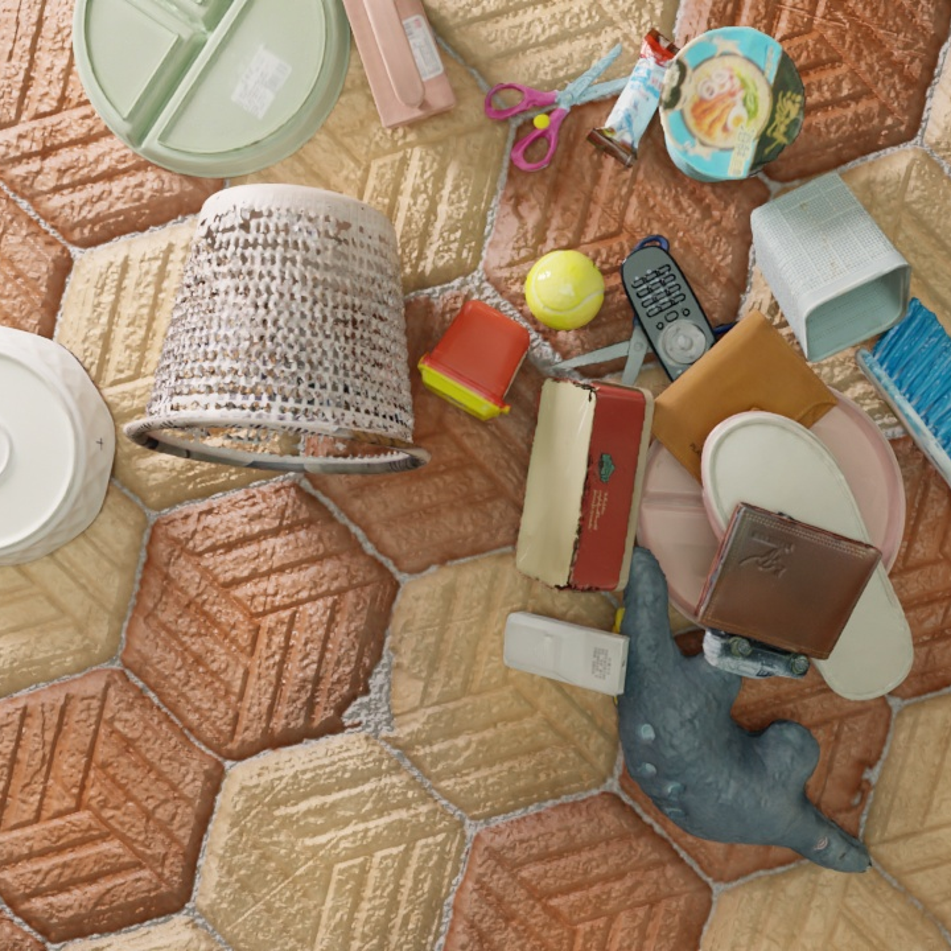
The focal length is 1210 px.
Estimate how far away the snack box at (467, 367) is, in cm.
98.7
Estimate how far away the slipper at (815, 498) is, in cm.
98.9
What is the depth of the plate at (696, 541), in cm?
102.9
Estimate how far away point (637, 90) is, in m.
0.986
